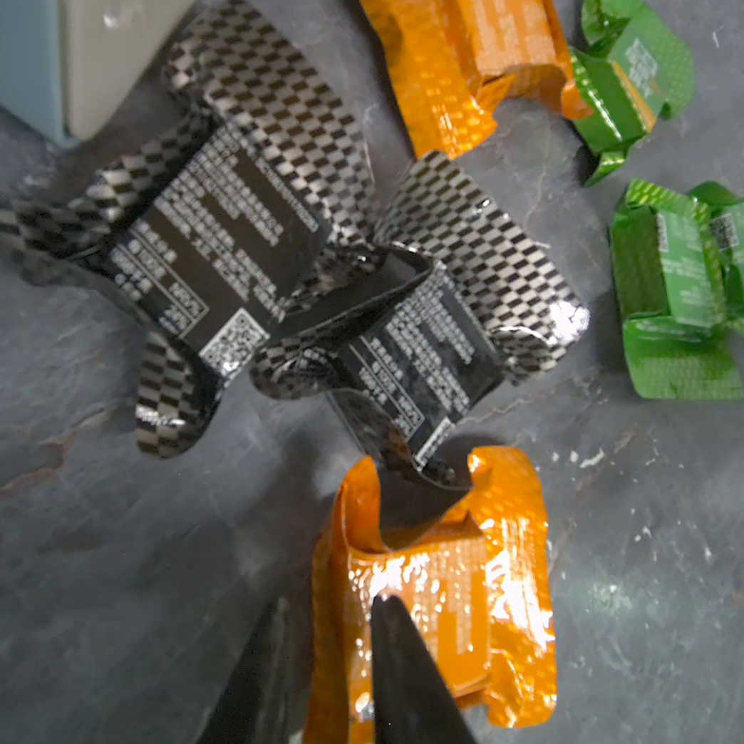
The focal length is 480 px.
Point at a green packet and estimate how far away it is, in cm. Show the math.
Position in the image: (690, 254)
Endpoints: (697, 187), (725, 398)
Apparent span = √((725 − 697)² + (398 − 187)²) = 213 px
Physical span ≈ 8.5 cm
Distance = focal length × physical span ÷ apparent span = 480 × 8.5 ÷ 213 = 19.2 cm
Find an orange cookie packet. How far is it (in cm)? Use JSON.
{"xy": [467, 577], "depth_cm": 11.5}
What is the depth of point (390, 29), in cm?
13.5
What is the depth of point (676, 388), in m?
0.176
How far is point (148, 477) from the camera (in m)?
0.102
